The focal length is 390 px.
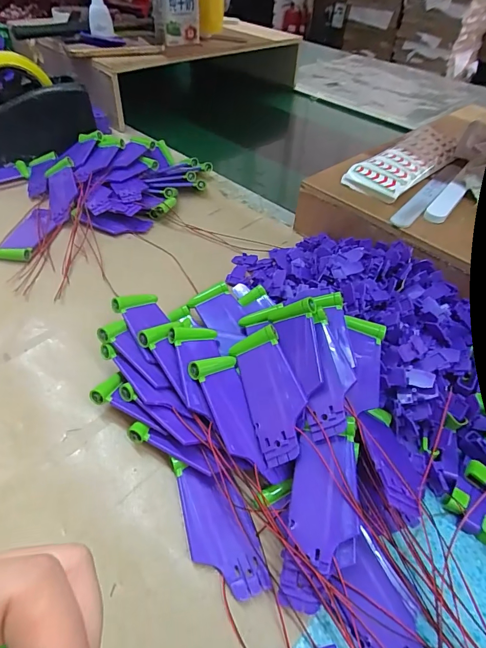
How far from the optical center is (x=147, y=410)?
25.5 cm

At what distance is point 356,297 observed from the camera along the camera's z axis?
0.32 metres

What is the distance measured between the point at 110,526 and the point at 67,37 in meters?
0.73

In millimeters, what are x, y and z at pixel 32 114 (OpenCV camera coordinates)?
(-270, -268, 495)

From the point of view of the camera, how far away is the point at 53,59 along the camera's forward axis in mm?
665

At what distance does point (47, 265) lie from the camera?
38.7 centimetres

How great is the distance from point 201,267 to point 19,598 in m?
0.33

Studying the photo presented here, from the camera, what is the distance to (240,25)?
823mm

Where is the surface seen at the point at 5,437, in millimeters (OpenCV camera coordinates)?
(-162, 77, 263)

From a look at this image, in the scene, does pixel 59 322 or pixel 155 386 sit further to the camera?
pixel 59 322

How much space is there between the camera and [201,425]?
0.25m

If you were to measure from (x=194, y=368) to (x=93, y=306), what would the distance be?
0.495ft

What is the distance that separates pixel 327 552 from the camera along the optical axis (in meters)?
0.20

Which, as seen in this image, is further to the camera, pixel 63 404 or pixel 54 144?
pixel 54 144

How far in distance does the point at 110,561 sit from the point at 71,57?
69.4cm

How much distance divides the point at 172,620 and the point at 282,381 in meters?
0.14

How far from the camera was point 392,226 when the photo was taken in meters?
0.36

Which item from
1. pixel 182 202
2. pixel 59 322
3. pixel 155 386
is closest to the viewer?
pixel 155 386

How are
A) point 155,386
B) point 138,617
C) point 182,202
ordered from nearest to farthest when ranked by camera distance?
point 138,617 < point 155,386 < point 182,202

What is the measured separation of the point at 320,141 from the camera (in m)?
0.80

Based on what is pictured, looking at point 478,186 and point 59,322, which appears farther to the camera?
point 478,186

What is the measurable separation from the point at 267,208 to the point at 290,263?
0.15 m

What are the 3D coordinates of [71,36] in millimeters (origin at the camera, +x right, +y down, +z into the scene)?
(-276, -462, 622)
